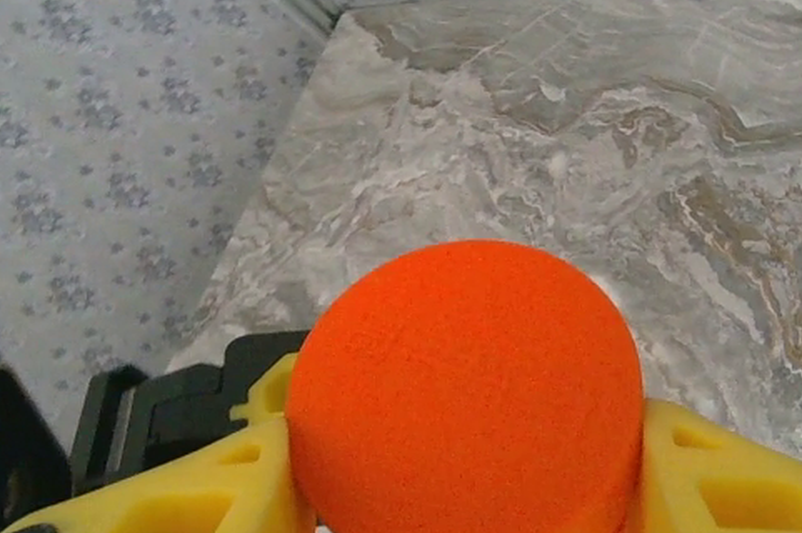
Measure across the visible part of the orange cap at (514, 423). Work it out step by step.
True size ~ 4.6 cm
Edges: (289, 423), (641, 423)
Size in the image = 641 - 289 = 352 px
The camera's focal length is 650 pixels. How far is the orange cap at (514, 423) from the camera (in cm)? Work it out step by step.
Distance = focal length * true size / size in the image = 650 * 4.6 / 352 = 8.5 cm
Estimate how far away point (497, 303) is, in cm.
9.7
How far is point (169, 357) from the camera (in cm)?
73.7
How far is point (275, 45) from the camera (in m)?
0.790
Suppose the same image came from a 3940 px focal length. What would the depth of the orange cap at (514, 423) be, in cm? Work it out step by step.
Distance = focal length * true size / size in the image = 3940 * 4.6 / 352 = 51.5 cm
